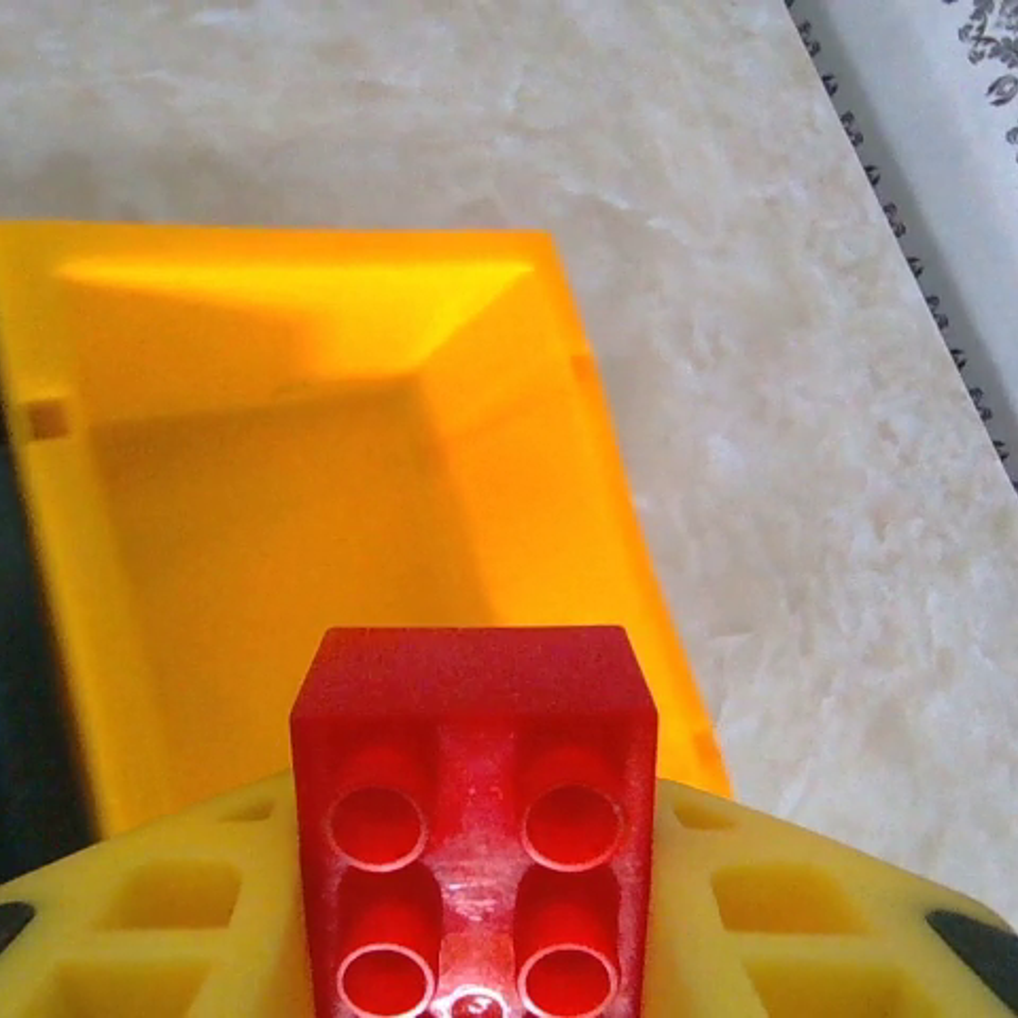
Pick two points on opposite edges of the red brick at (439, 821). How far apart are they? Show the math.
Physical span ~ 3.0 cm
Edge pixels: (297, 821), (652, 821)
Span in pixels = 652 - 297 = 355 px
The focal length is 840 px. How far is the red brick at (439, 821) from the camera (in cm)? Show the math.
Depth = focal length * physical span / span in pixels = 840 * 3.0 / 355 = 7.1 cm
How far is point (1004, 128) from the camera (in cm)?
43.0
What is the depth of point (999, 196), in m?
0.441
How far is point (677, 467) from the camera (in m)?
0.308
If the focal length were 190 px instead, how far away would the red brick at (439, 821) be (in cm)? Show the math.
Depth = focal length * physical span / span in pixels = 190 * 3.0 / 355 = 1.6 cm
